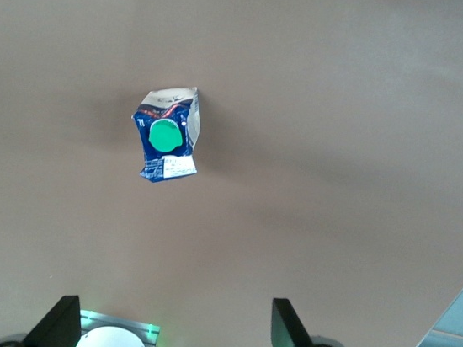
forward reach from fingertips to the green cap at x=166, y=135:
0.186 metres.
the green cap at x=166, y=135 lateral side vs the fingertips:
Left.
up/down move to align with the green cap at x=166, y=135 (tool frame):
0.093 metres up.
